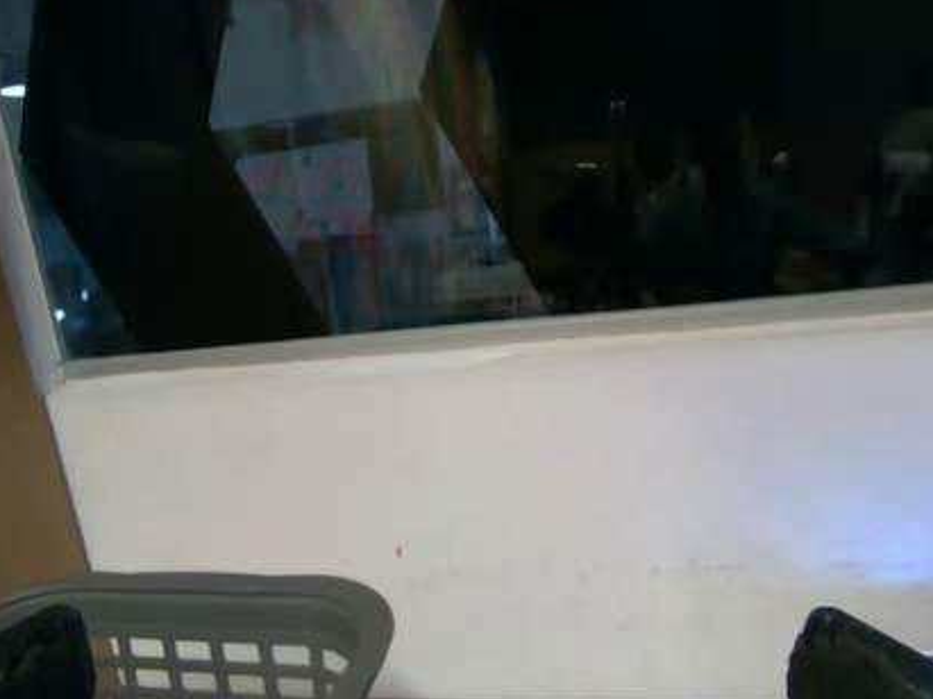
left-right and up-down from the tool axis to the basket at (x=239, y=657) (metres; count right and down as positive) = (-0.123, 0.286)
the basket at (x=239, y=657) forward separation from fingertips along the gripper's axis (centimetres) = 27.0
